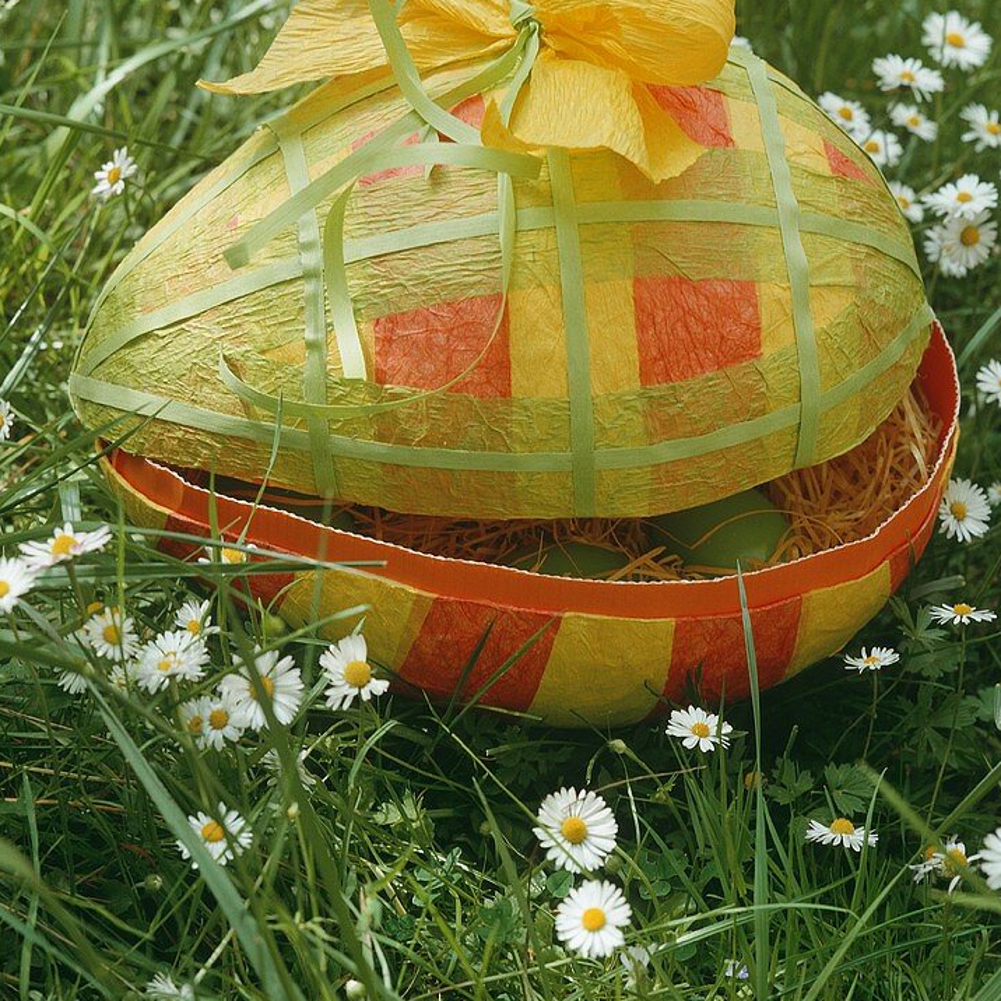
Prompt: From where this photo was taken, how far away is the large easter egg? (in millimeters) Reply in plain English.
Response: The camera sees the large easter egg at a depth of 716 mm.

Prompt: Measure the large easter egg for me, longest side. (in millimeters) Reply in plain English.
Response: The span of the large easter egg along its longest direction is 241 mm.

